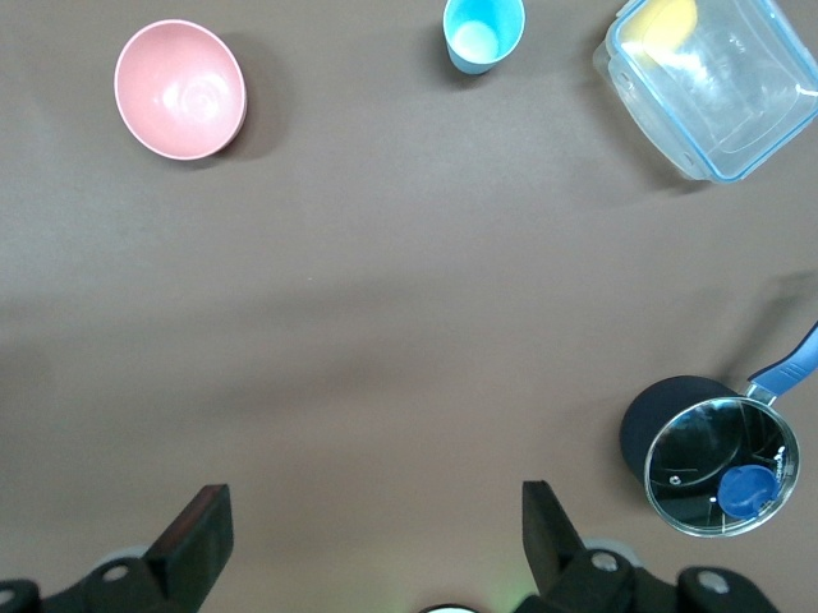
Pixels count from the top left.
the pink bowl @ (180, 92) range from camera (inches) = 22
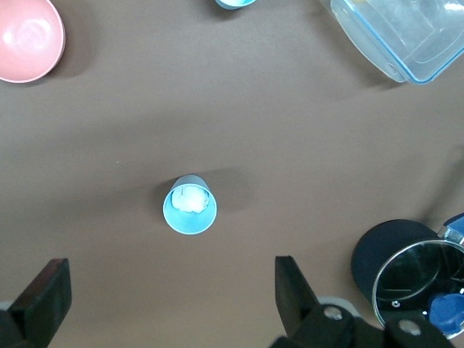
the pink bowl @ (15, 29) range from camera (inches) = 21
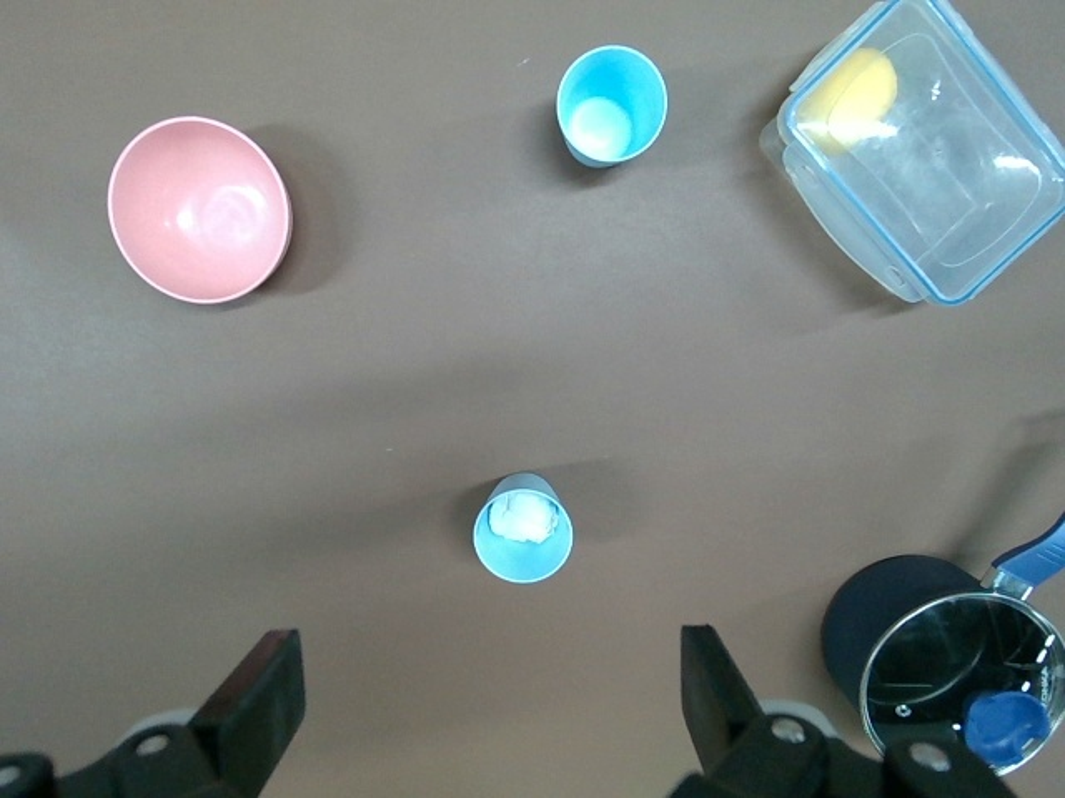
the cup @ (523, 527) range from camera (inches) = 22
